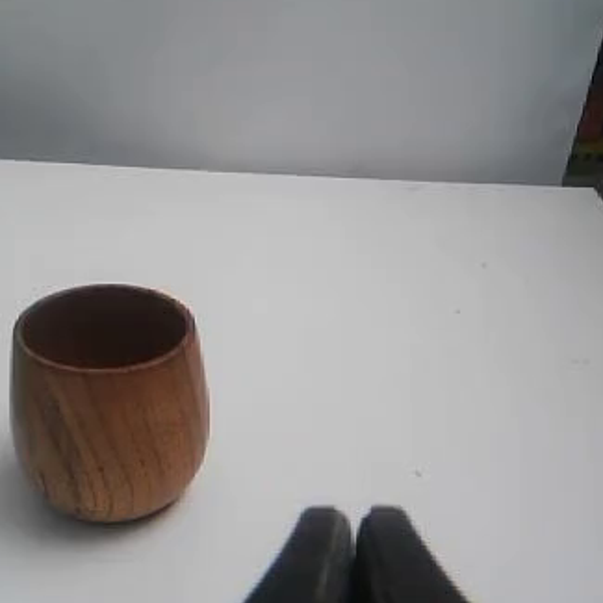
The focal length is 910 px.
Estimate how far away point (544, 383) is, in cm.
48.6
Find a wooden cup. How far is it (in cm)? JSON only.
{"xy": [108, 375], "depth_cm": 32.1}
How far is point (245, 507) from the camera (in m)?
0.39
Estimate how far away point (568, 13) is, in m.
0.66
